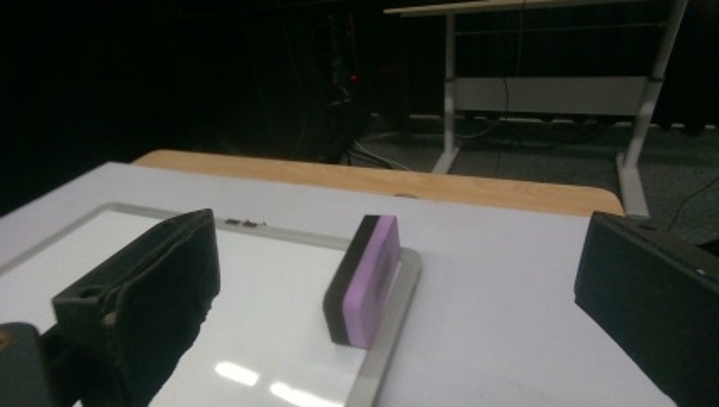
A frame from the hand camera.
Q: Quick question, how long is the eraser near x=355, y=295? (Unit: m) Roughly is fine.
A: I make the eraser near x=355, y=295 about 0.11 m.
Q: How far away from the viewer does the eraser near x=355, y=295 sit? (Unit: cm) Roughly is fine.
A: The depth is 25 cm.
